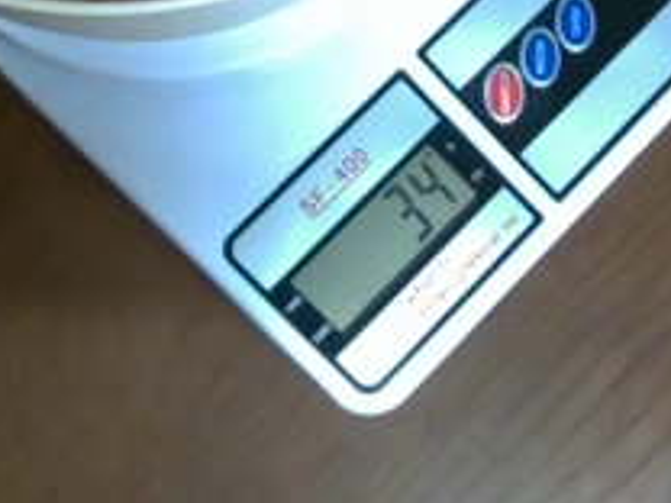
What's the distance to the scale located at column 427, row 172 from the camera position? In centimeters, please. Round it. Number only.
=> 28
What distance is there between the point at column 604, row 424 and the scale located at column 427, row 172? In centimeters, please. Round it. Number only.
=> 9
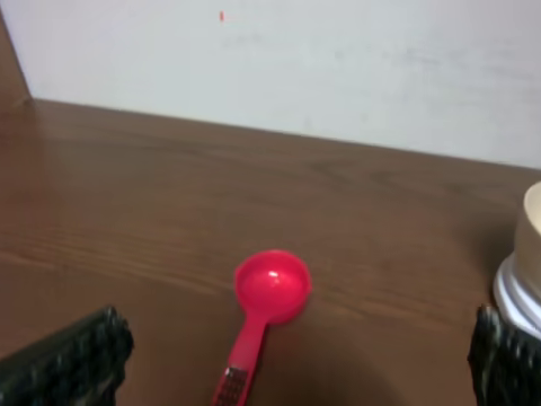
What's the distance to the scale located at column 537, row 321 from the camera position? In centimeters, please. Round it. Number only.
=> 28
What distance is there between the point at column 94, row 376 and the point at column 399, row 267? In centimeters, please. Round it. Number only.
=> 33
